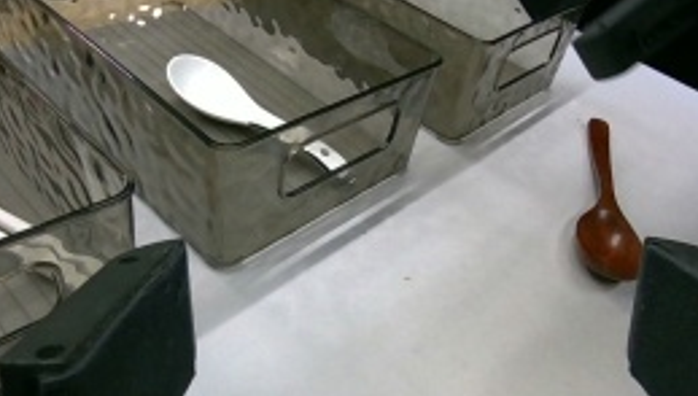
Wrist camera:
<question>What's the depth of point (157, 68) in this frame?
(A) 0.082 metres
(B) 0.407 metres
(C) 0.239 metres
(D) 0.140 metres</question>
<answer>B</answer>
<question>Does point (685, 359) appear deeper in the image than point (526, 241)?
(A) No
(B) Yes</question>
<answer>A</answer>
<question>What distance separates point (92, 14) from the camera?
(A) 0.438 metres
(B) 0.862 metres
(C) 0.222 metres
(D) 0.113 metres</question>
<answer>A</answer>
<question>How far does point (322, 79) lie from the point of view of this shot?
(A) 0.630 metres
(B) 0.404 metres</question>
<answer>B</answer>
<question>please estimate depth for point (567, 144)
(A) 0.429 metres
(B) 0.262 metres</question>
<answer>A</answer>
